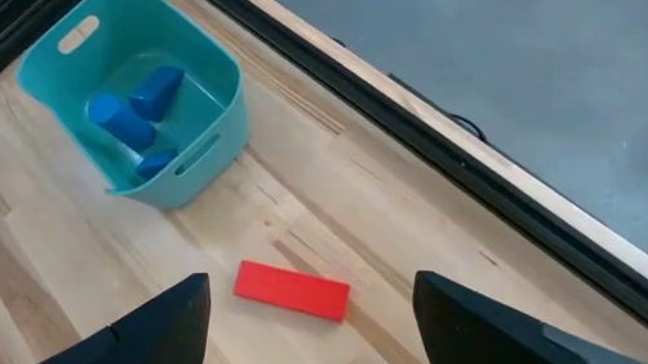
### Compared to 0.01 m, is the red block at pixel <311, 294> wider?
Yes

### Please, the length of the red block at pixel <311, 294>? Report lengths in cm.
8.9 cm

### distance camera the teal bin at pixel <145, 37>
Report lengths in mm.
436 mm

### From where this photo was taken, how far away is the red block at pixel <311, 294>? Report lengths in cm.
32.4 cm

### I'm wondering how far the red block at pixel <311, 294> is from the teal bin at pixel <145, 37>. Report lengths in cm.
32.0 cm

